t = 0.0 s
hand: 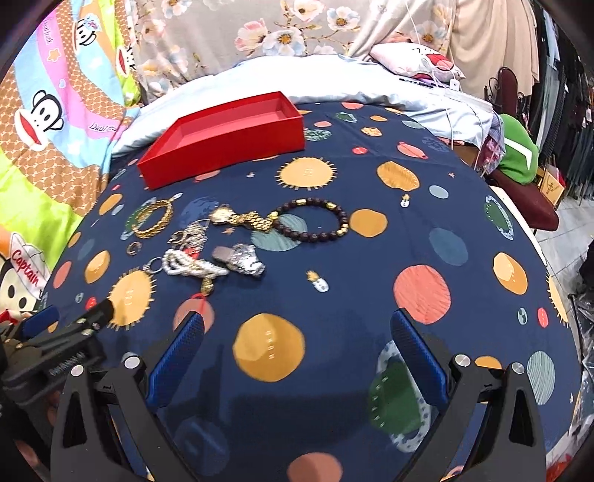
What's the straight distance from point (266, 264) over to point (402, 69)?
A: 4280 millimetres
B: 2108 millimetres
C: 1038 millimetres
C: 1038 millimetres
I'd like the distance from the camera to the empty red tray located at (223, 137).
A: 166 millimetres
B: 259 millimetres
B: 259 millimetres
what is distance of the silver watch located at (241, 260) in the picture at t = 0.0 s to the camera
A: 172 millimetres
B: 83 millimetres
A: 172 millimetres
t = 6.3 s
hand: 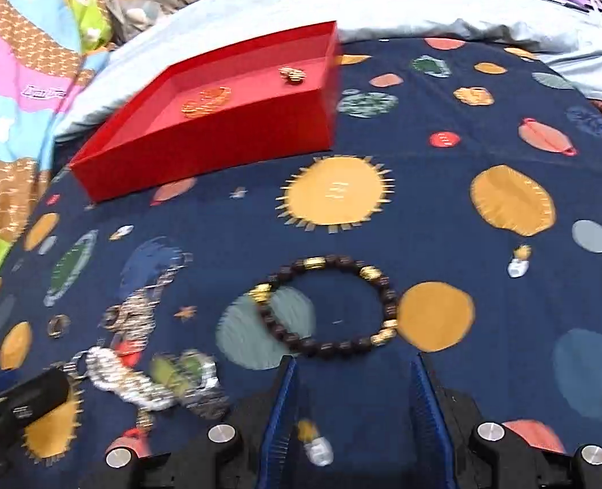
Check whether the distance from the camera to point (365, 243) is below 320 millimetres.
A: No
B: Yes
B: Yes
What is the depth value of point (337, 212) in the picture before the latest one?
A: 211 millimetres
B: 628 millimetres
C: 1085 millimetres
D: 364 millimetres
A: 211 millimetres
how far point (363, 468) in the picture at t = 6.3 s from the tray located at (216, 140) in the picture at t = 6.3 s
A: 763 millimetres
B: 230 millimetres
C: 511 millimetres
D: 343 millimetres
B: 230 millimetres
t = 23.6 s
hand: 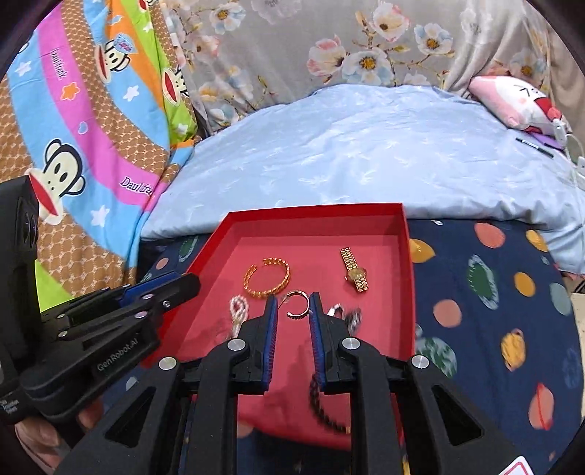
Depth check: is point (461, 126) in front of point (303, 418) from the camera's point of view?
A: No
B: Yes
A: No
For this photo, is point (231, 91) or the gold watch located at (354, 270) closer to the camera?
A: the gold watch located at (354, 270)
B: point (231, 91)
A: the gold watch located at (354, 270)
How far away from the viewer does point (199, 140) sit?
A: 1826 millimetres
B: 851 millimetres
B: 851 millimetres
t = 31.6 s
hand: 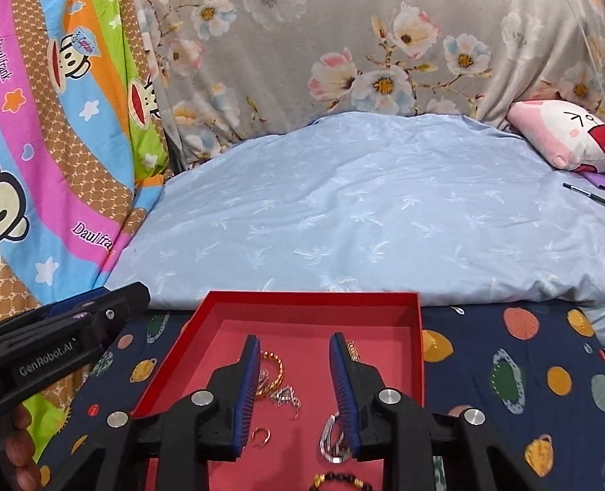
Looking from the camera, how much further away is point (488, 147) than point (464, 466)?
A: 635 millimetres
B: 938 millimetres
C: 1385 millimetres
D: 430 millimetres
A: 635 millimetres
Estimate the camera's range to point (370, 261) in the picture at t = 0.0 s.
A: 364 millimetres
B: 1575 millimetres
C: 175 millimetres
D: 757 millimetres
C: 175 millimetres
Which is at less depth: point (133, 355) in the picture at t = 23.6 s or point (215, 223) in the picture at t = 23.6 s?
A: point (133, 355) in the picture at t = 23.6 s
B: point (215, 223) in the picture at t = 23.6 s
A: point (133, 355) in the picture at t = 23.6 s
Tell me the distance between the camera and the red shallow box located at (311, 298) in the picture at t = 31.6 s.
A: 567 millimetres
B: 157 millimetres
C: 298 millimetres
C: 298 millimetres
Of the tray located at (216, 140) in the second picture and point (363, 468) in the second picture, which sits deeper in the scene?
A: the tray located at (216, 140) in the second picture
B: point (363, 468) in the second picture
A: the tray located at (216, 140) in the second picture
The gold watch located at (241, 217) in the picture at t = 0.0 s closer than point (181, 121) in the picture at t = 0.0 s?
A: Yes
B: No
A: Yes
